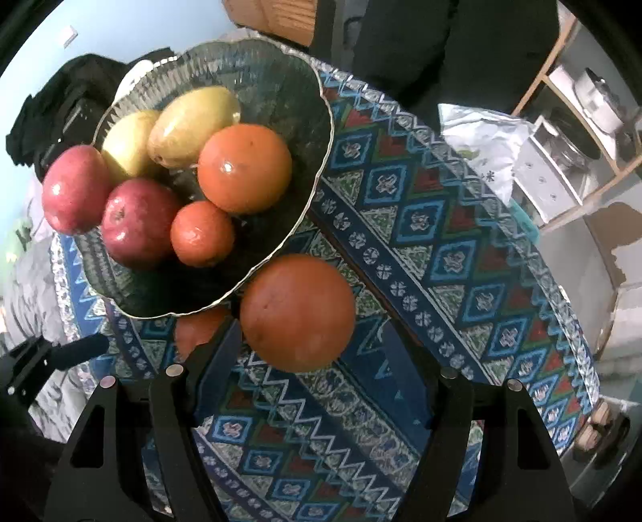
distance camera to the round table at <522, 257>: 12.8 centimeters
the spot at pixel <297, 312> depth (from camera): 11.6 centimeters
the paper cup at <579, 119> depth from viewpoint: no paper cup in view
